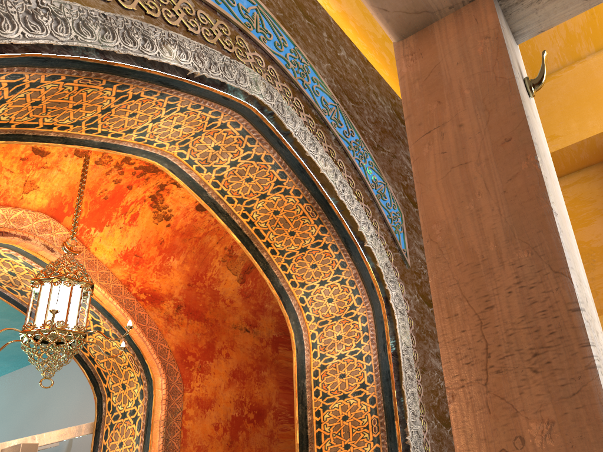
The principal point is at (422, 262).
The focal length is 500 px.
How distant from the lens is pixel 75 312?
429 cm

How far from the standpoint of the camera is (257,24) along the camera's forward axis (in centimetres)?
427

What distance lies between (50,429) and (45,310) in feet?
16.0

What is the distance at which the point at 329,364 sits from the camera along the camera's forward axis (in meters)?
4.93

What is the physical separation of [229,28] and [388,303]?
2.73 metres

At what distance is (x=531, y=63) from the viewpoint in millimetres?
7114

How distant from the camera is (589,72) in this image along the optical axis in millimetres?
6976

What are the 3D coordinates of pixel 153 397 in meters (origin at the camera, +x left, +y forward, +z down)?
(3.16, 5.96, 1.61)

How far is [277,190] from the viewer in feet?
14.8

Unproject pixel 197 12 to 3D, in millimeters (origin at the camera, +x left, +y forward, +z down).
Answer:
(1650, 3611, -1800)

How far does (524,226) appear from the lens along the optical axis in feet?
2.91

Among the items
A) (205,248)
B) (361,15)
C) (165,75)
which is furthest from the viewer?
(205,248)

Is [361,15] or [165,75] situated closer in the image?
[165,75]

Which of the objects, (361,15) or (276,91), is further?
(361,15)

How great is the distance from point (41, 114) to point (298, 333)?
2.90 metres

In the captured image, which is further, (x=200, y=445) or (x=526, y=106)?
(x=200, y=445)

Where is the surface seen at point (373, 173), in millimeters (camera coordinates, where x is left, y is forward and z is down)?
(559, 5509, -967)

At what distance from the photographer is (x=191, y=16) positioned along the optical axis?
11.6ft

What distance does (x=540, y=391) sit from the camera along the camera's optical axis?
2.58 ft

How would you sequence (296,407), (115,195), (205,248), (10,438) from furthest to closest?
(10,438), (205,248), (115,195), (296,407)

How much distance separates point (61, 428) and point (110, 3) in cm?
711

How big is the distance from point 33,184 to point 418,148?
18.6 ft

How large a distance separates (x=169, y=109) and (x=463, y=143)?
11.0 feet
